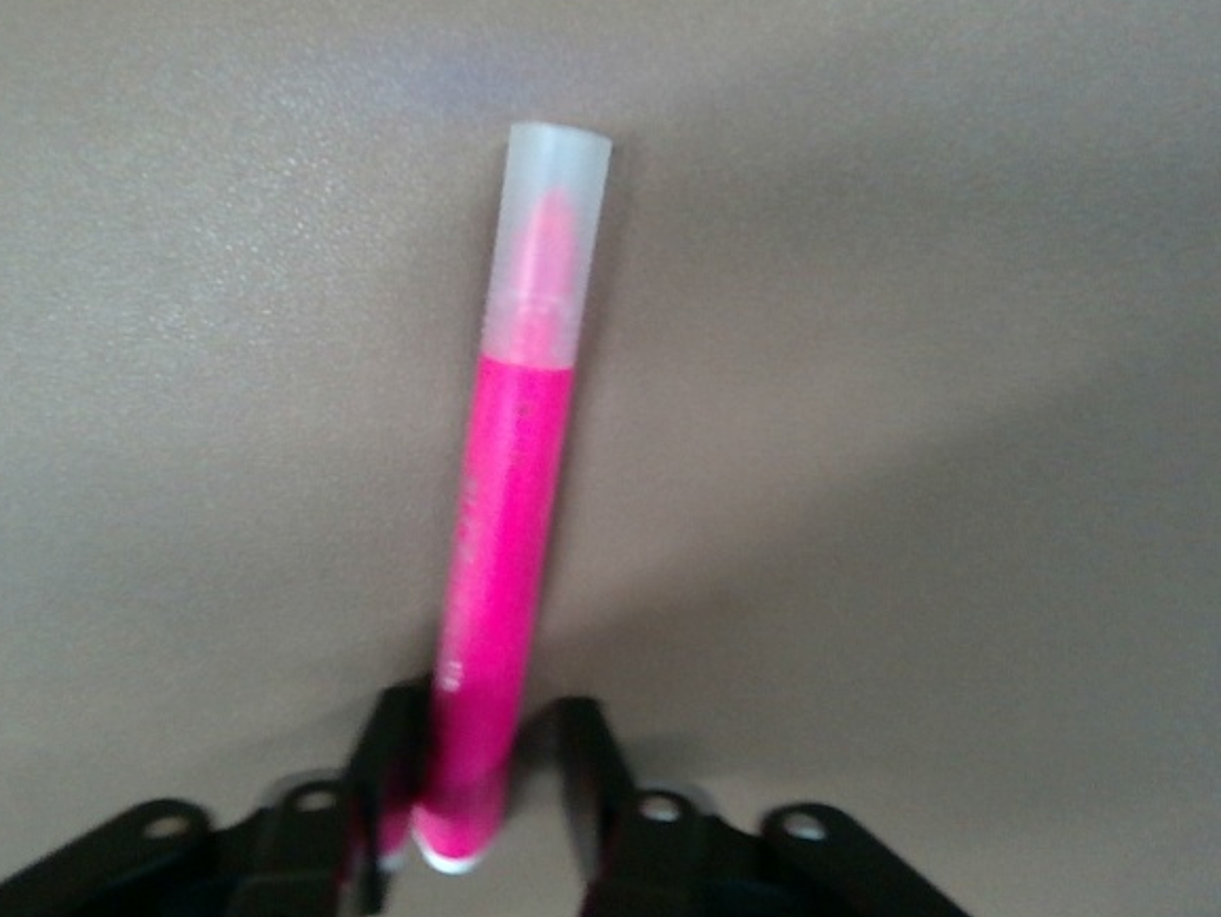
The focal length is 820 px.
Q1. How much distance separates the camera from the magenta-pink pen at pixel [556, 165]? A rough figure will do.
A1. approx. 125 mm

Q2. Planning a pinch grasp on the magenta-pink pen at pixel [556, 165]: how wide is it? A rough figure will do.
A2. approx. 15 mm

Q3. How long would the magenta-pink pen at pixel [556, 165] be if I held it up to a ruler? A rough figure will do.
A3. approx. 132 mm

